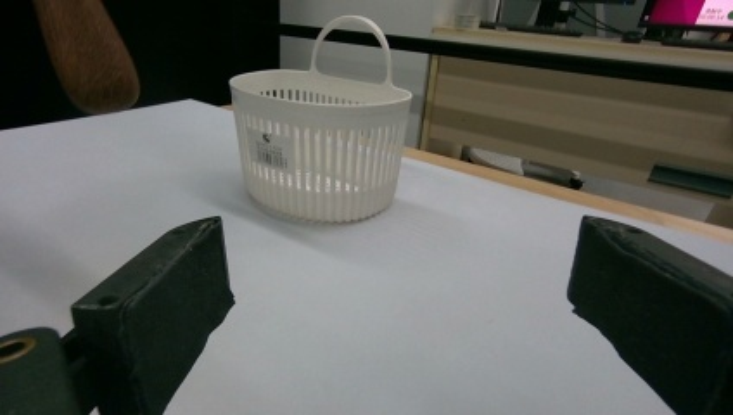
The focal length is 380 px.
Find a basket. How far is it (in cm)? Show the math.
Pixel: (320, 156)
Opposite edges: (238, 134), (409, 109)
Size in pixels = sqrt((409 - 238)^2 + (134 - 109)^2) = 173 px
True size: about 14.1 cm
Depth = focal length * true size / size in pixels = 380 * 14.1 / 173 = 31.0 cm
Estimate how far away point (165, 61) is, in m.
1.106
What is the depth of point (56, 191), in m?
0.335
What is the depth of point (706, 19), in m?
1.245
